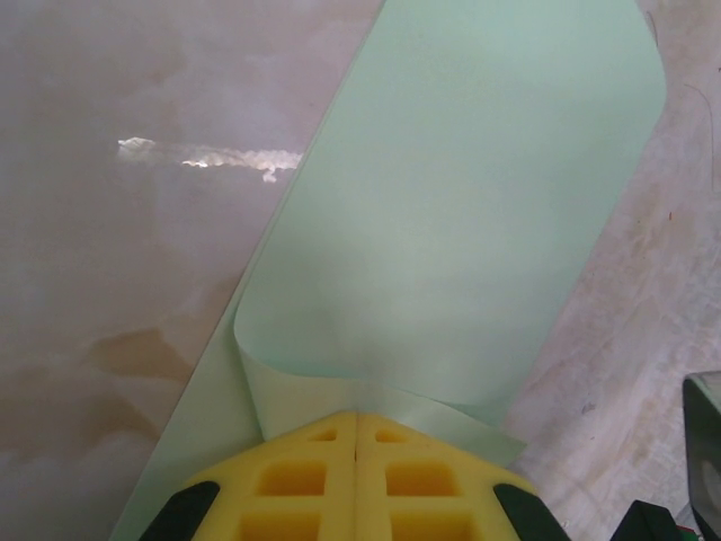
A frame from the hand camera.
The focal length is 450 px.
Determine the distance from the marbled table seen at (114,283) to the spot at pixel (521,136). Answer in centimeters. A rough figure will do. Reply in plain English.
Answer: The spot at pixel (521,136) lies at a distance from the marbled table seen at (114,283) of about 9 centimeters.
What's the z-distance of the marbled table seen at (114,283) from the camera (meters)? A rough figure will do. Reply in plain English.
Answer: The depth of the marbled table seen at (114,283) is 0.06 meters.
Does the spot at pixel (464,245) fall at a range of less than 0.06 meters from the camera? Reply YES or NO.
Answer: NO
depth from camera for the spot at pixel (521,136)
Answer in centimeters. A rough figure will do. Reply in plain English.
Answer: From the viewpoint of this photo, the spot at pixel (521,136) is 10 centimeters away.
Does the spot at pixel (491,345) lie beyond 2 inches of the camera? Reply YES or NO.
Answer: YES
